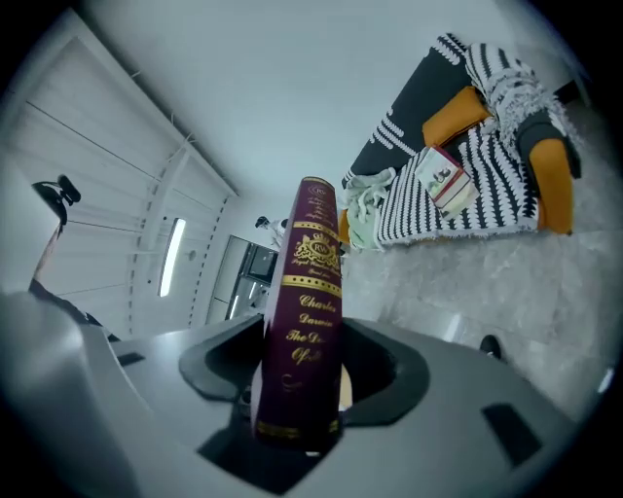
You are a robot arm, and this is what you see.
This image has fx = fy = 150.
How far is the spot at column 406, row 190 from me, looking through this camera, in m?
0.752 m

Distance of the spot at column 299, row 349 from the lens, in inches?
3.2 in

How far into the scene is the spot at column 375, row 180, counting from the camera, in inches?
42.3 in

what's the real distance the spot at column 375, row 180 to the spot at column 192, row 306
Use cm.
470.1 cm

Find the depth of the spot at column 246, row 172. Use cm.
223.4 cm

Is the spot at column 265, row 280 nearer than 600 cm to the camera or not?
yes

